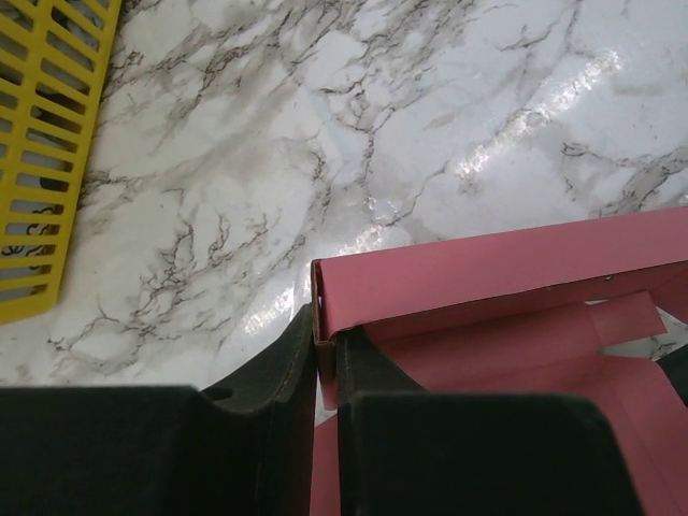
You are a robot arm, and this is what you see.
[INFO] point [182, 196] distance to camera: 0.293 meters.
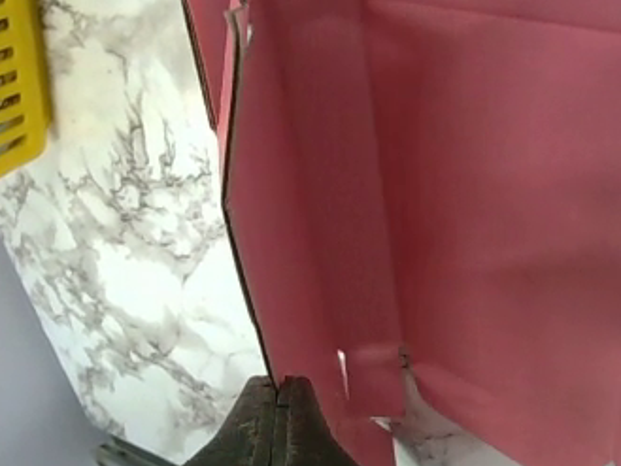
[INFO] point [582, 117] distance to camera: 0.166 meters.
